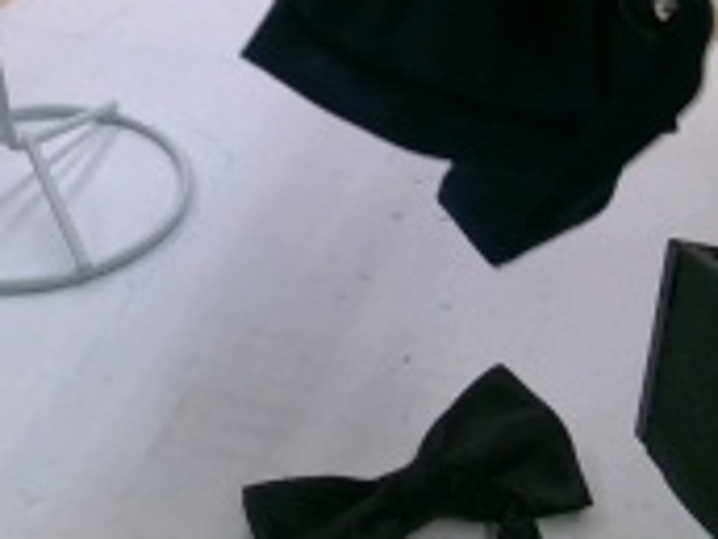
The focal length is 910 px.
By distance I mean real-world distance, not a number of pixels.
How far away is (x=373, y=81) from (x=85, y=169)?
23.6cm

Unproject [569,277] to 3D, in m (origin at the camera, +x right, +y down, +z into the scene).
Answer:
(0.077, 0.003, 0.363)

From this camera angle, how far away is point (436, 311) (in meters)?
0.342

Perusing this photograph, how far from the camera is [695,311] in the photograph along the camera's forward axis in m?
0.087

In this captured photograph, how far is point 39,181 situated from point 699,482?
13.82 inches

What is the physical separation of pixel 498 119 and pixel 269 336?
0.154 metres

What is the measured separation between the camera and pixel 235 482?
27.3 centimetres

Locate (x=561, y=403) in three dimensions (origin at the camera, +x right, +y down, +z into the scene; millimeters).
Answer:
(64, 43, 312)

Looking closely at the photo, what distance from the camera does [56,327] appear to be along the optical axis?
1.035 ft

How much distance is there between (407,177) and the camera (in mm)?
409

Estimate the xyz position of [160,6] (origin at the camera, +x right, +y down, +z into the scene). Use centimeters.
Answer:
(-12.1, -16.1, 53.6)

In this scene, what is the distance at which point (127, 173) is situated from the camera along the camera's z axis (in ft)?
1.296

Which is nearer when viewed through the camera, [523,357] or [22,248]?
[523,357]

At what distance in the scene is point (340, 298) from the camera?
0.342 meters

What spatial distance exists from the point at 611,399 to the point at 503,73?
0.158m

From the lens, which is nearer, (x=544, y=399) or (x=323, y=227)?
(x=544, y=399)

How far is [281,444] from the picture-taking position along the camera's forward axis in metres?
0.286

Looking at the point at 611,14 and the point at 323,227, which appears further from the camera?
the point at 323,227

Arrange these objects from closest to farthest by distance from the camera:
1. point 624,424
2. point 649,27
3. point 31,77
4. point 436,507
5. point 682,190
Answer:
point 649,27, point 436,507, point 624,424, point 682,190, point 31,77

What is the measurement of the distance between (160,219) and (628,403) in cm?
18.8

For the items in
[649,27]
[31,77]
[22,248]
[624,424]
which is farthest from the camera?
[31,77]

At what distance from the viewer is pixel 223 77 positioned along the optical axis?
1.539 feet

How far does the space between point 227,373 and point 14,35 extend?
0.295 m
